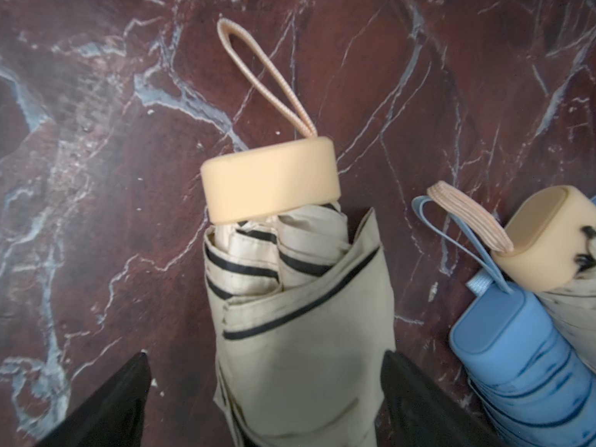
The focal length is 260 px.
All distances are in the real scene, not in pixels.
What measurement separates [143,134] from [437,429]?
13.4cm

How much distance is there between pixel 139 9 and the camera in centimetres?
9.4

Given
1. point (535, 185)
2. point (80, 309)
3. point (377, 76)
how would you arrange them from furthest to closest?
point (535, 185) > point (377, 76) > point (80, 309)

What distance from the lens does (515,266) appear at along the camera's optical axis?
15.1 cm

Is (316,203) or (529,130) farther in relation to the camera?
(529,130)

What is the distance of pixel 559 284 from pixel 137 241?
0.672 ft

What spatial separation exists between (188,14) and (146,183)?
6.8 cm

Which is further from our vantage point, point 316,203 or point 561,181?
point 561,181

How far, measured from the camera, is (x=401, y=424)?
90 millimetres

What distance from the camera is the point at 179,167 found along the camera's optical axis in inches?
4.22

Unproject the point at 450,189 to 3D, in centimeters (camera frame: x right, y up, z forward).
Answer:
(7.6, 1.6, 14.2)

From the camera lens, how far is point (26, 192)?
8.9cm

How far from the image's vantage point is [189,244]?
0.113 meters

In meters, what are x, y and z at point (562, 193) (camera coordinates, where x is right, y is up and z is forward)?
(0.139, 0.015, 0.155)

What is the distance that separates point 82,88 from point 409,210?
16.4 cm

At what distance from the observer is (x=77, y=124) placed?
92 millimetres

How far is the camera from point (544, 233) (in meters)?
0.146

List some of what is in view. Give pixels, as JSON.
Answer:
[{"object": "cream folded fabric umbrella", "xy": [299, 310]}]
